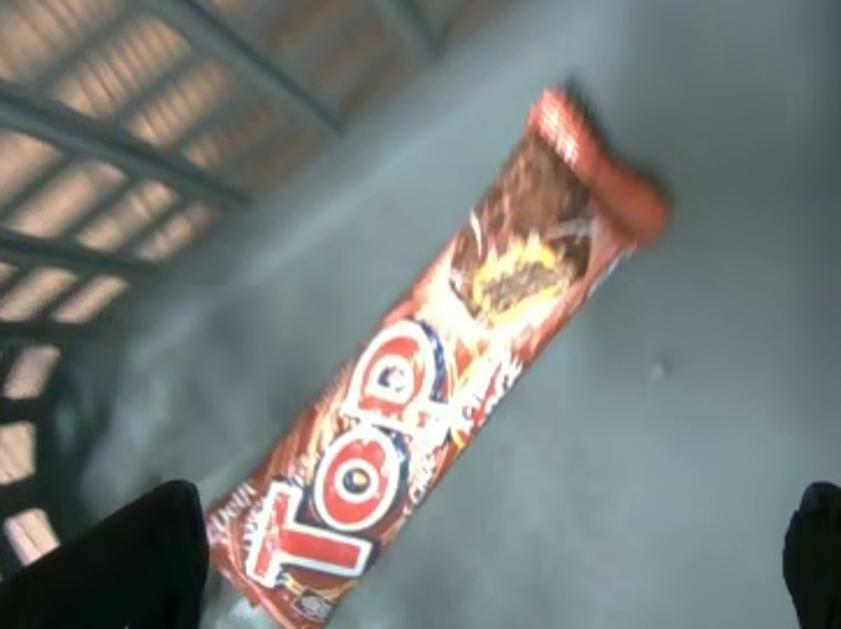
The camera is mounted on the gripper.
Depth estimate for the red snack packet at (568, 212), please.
21.4 cm.

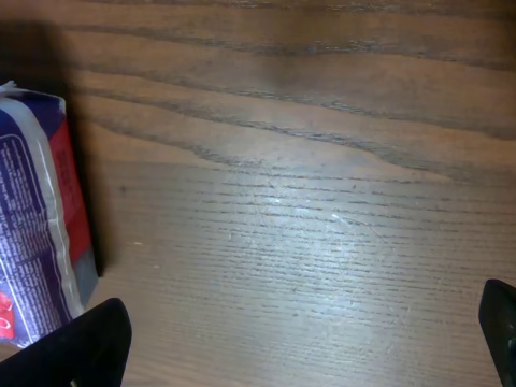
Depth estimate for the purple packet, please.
14.3 cm.

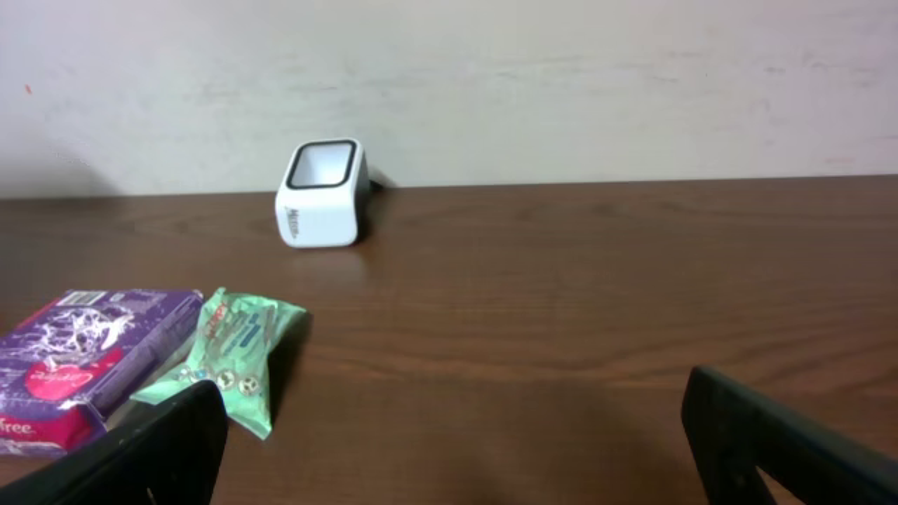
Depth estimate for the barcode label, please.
35.1 cm.

